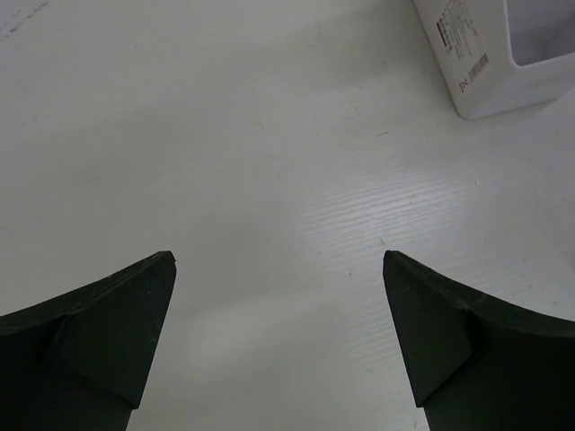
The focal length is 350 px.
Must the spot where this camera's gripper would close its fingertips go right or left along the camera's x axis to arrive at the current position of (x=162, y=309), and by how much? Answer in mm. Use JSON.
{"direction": "left", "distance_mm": 44}

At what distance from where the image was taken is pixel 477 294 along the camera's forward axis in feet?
0.311

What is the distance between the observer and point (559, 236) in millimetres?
262

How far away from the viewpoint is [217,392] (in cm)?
24.5

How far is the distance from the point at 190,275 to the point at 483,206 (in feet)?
0.749

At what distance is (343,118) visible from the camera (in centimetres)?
28.5

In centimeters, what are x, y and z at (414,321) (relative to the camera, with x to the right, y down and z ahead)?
(4.1, 3.3, 11.4)

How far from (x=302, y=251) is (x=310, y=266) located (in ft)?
0.040

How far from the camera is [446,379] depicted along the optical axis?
9.0cm

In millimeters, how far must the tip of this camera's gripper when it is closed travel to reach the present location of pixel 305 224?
120

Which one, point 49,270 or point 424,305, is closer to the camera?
point 424,305

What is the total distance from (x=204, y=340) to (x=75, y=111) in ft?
0.711

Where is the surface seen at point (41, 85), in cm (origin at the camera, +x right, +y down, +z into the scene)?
(-21.2, -11.5, 29.7)

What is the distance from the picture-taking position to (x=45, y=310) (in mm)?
86

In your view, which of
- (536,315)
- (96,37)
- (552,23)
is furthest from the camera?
(96,37)

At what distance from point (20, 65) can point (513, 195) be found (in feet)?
1.388

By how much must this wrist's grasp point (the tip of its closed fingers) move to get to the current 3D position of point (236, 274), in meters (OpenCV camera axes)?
(-0.034, 0.024, 0.112)

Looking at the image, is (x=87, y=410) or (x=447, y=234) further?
(x=447, y=234)

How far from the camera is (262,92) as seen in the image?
291 mm

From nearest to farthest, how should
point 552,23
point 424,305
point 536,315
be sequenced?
point 536,315
point 424,305
point 552,23

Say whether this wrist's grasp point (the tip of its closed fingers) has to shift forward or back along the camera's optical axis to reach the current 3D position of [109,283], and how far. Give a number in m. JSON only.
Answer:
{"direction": "back", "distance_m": 0.044}

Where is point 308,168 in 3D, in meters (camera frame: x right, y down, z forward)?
(0.015, -0.041, 0.277)

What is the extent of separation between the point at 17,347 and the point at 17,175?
11.04 inches

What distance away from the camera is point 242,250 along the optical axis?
26.5cm

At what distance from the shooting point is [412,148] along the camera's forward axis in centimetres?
27.8

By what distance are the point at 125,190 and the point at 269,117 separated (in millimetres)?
129
